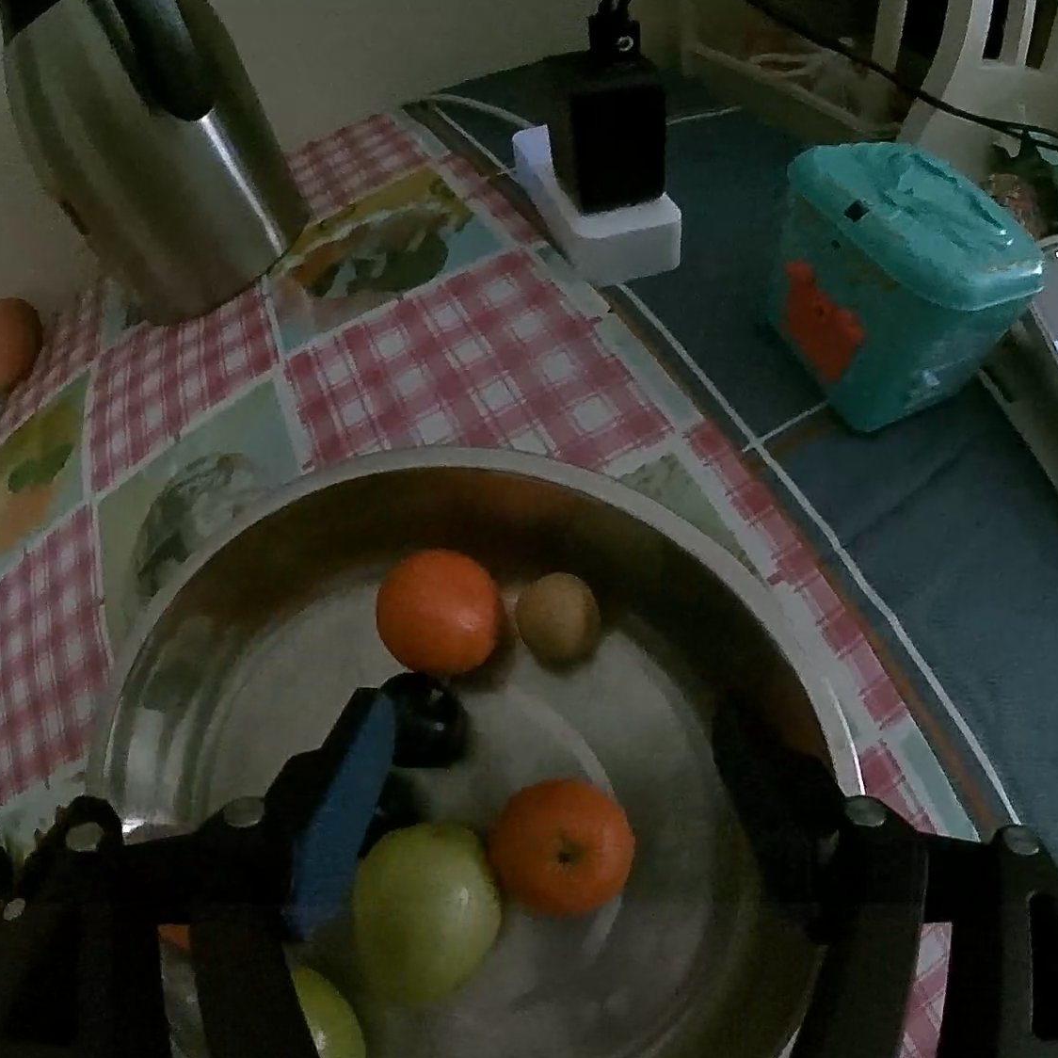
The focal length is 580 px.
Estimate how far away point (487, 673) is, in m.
0.177
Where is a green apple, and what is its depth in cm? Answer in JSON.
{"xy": [425, 910], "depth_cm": 11.8}
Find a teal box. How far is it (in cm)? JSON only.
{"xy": [901, 280], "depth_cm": 13.1}
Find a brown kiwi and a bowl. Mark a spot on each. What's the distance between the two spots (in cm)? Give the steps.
Brown kiwi: at (557, 616), depth ≈ 16.3 cm
Bowl: at (223, 581), depth ≈ 17.0 cm
Gap across the image ≈ 11.1 cm
Depth gap = 17.0 - 16.3 = 0.7 cm
Straight-line distance = √(gap across the image² + depth gap²) = √(11.1² + 0.7²) = 11.1 cm
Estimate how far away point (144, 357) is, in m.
0.263
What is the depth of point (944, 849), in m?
0.060
